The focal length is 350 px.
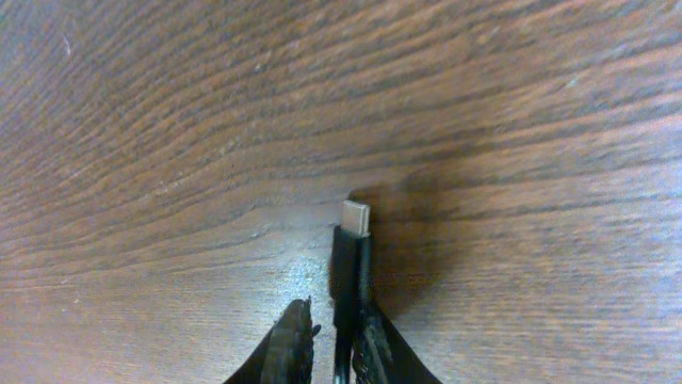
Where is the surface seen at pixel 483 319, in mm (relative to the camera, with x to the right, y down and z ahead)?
(35, 31, 83)

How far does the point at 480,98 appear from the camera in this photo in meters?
0.07

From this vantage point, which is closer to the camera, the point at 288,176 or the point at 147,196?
the point at 288,176

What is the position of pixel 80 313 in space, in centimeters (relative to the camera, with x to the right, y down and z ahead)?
(-14.8, 7.0, 19.7)

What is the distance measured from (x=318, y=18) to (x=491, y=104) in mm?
40

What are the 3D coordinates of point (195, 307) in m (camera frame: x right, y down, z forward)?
(-0.057, 0.047, 0.138)

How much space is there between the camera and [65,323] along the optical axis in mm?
215

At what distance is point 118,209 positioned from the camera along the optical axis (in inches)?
5.39

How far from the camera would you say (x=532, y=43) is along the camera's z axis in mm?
59

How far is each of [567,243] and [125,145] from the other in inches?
5.23

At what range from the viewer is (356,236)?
85 mm

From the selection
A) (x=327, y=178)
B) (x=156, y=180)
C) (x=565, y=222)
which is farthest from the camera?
(x=156, y=180)

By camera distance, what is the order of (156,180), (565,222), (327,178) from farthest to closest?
(156,180), (327,178), (565,222)

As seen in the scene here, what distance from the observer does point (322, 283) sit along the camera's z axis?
10.1cm

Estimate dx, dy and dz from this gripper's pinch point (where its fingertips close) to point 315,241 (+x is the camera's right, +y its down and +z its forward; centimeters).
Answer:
(-0.6, -2.1, 0.2)

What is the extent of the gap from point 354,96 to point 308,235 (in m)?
0.04

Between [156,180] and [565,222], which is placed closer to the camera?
[565,222]

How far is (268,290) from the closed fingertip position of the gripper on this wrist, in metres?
0.03

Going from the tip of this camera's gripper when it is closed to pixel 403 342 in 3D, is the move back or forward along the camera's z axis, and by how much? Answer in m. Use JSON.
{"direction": "back", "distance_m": 0.027}

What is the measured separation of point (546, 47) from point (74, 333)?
279 mm

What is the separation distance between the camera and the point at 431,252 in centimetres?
8.2

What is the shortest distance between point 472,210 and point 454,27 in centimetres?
3.7

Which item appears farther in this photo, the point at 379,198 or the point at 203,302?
the point at 203,302

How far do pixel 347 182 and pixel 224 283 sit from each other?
67 millimetres

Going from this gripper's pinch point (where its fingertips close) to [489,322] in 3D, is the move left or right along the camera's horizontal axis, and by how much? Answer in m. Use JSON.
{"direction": "right", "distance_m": 0.036}

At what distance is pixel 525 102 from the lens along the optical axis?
62mm

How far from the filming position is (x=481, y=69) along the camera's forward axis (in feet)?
0.21
